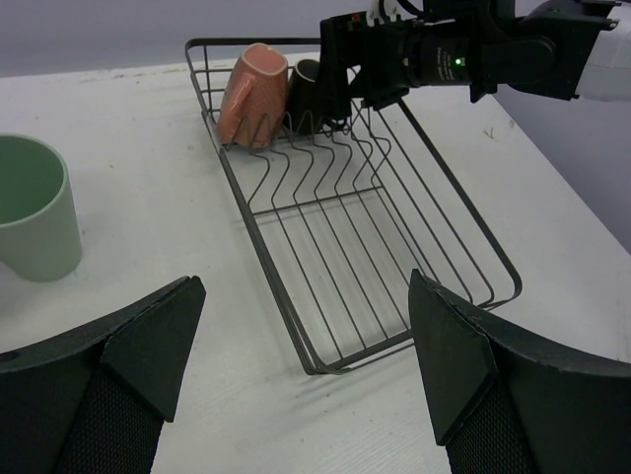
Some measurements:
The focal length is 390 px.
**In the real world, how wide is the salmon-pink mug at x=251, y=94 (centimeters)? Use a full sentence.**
Width-wise, the salmon-pink mug at x=251, y=94 comes in at 7.2 centimeters.

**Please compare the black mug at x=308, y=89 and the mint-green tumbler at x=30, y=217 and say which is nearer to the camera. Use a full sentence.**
Between the black mug at x=308, y=89 and the mint-green tumbler at x=30, y=217, the lens is nearest to the mint-green tumbler.

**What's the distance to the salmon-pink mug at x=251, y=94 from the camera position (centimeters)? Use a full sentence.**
The estimated depth of the salmon-pink mug at x=251, y=94 from the camera is 44.2 centimeters.

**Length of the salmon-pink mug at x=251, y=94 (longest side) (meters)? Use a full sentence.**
Judging from the image, the salmon-pink mug at x=251, y=94 is about 0.124 meters long.

